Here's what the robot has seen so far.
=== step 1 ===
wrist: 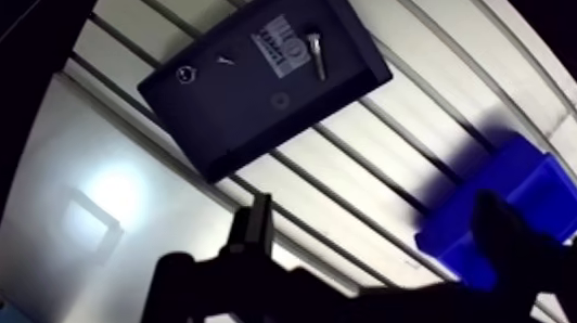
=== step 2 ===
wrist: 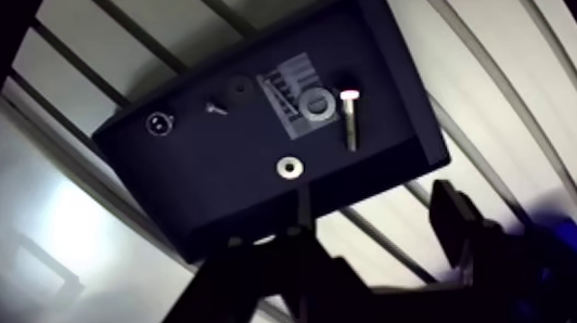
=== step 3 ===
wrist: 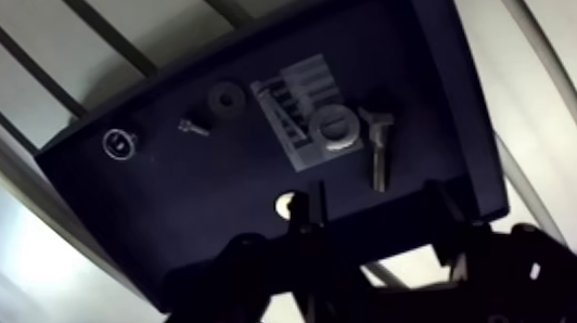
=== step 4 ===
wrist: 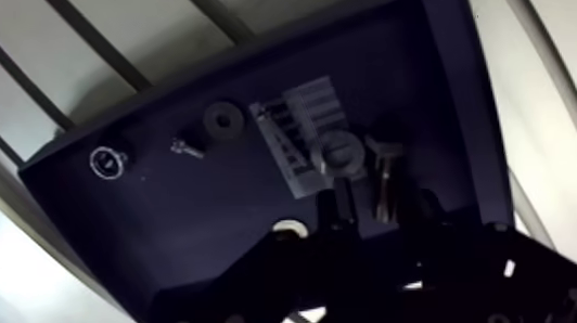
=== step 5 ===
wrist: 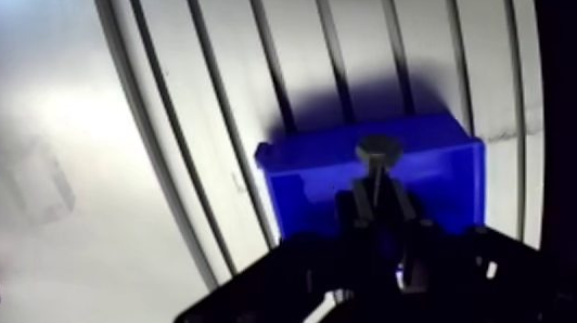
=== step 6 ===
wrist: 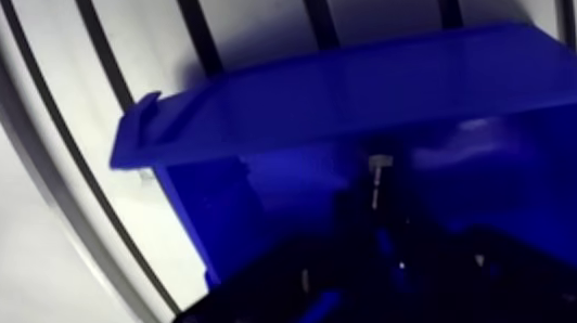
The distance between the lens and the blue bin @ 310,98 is 119 mm.
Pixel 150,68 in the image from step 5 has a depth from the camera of 340 mm.
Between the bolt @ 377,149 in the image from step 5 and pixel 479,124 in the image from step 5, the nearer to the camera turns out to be the bolt @ 377,149 in the image from step 5.
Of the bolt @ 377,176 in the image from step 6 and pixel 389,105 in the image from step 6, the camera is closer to pixel 389,105 in the image from step 6.
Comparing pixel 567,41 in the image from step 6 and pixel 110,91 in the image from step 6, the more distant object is pixel 110,91 in the image from step 6.
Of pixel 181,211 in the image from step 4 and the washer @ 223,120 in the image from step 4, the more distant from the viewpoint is pixel 181,211 in the image from step 4.
